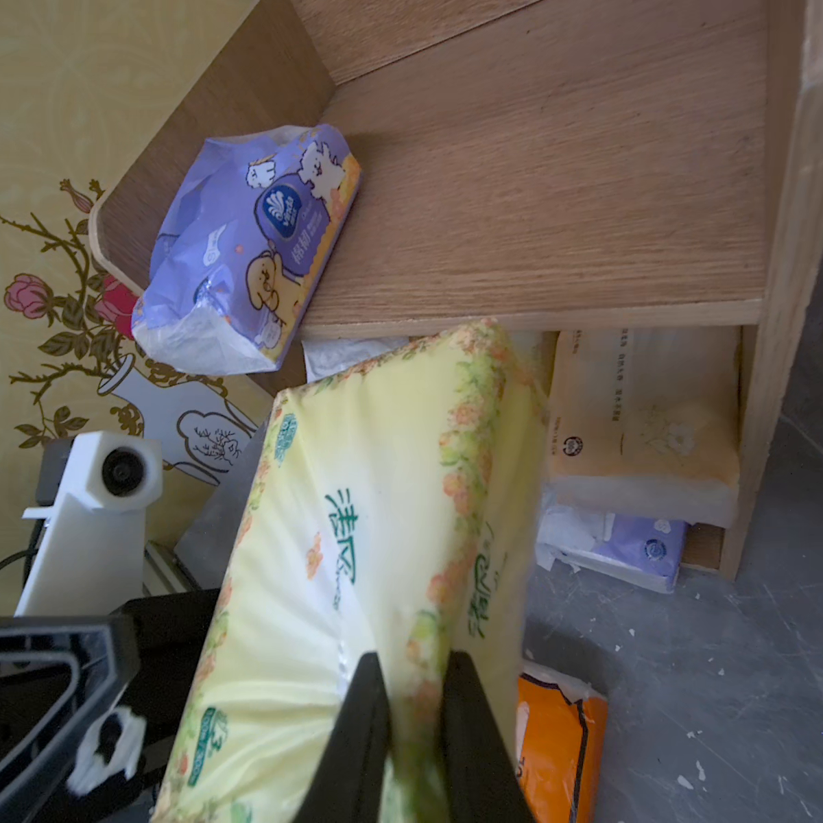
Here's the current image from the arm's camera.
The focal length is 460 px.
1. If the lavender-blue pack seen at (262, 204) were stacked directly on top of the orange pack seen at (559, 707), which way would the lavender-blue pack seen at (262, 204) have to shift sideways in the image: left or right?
Right.
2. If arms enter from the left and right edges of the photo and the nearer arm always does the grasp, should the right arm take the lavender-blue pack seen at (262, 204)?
No.
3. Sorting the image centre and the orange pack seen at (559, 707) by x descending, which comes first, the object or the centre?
The object.
